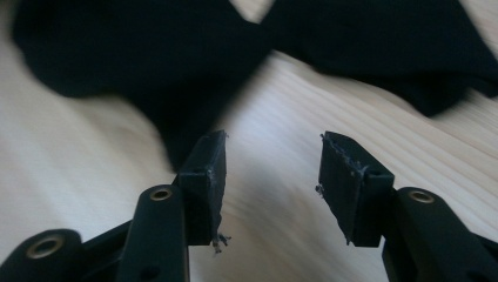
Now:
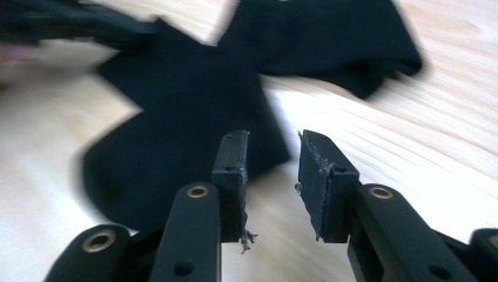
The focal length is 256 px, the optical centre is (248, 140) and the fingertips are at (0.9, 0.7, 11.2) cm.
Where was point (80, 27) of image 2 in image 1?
out of view
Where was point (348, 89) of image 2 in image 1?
[410, 102]
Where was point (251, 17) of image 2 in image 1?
[304, 0]
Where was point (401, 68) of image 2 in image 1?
[482, 86]
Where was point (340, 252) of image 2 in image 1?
out of view
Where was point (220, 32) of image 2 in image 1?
[264, 11]
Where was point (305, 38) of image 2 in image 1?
[368, 35]
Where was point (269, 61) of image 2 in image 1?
[323, 55]
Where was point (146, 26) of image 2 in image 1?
out of view
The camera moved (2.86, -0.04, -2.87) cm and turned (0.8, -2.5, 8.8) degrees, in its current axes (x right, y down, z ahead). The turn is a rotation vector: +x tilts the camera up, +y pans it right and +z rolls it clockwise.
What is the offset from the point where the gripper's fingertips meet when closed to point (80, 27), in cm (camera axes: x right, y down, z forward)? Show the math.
In image 1: out of view, so can't triangulate
Depth by eye: about 16.8 cm
Right of the camera: about -11.2 cm
Down from the camera: about -7.5 cm
From the fingertips = (right, down, depth) - fingertips = (-11.2, -7.5, 16.8) - (0.9, 0.7, 11.2) = (-12.1, -8.2, 5.6) cm
If I closed now, would that point be between the fingertips? no
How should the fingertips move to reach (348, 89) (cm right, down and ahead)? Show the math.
In image 1: (410, 102)
Lens distortion: small
Without the rotation = (410, 102) rotated by (-0.8, 2.5, -8.8) degrees = (418, 79)
Parallax in x = 418 - 348 = 70 px
Pixels from centre = 418 - 248 = 170 px
Depth = (focal length * move right - pixels from centre * move ahead) / parallax = (256 * 2.86 - 170 * (-2.87)) / 70 = (732.16 - (-487.9)) / 70 = 1220.06 / 70 = 17.4 cm
Right of the camera = (x - centre x) * depth / focal length = (348 - 248) * 17.4 / 256 = 6.8 cm
Down from the camera = (y - centre y) * depth / focal length = (89 - 140) * 17.4 / 256 = -3.5 cm
From the fingertips = (right, down, depth) - fingertips = (6.8, -3.5, 17.4) - (0.9, 0.7, 11.2) = (5.9, -4.2, 6.2) cm
If I closed now, would that point be between the fingertips? no
